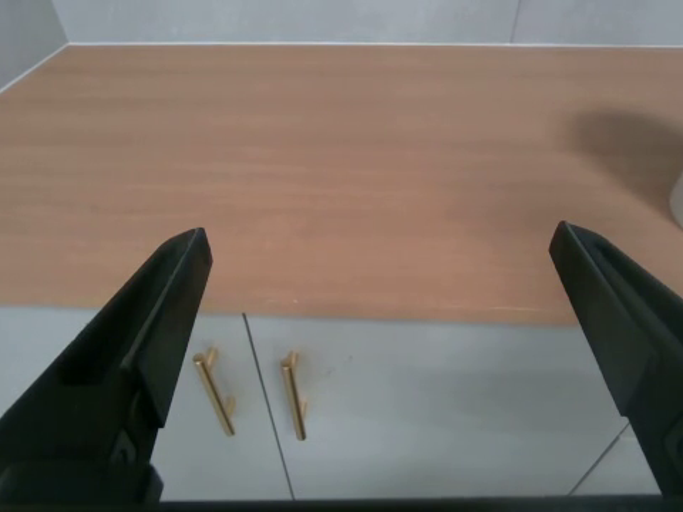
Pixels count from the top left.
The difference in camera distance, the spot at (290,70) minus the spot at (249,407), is 211 millimeters.
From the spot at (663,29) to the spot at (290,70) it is 650 millimeters.
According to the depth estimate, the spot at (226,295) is 380 millimeters from the camera.
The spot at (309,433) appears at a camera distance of 581 millimeters.
